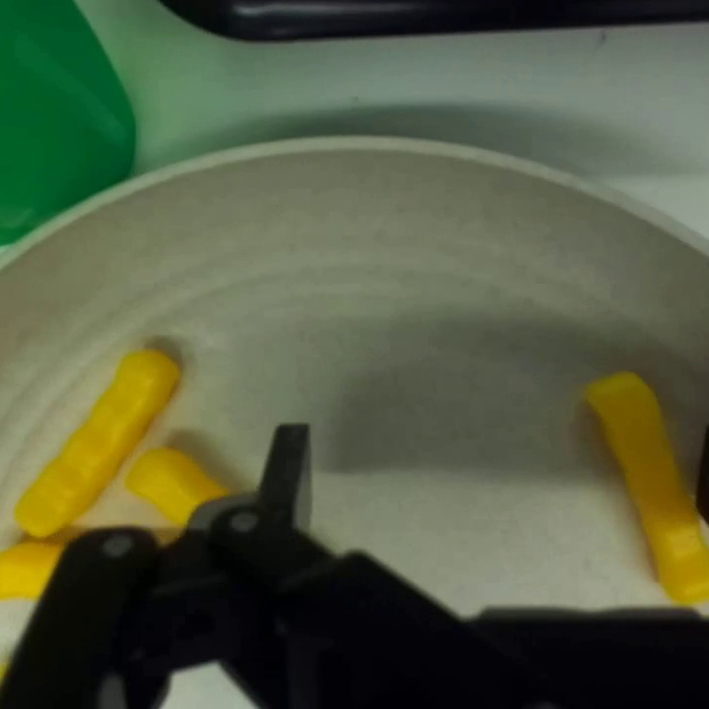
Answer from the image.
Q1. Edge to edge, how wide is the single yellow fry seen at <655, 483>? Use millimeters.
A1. Roughly 12 millimeters.

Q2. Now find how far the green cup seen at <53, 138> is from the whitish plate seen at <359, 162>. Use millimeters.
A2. About 58 millimeters apart.

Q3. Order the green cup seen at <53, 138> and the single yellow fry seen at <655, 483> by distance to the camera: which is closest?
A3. That's the green cup.

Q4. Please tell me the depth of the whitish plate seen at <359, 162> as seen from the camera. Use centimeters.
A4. I'd say 14.4 centimeters.

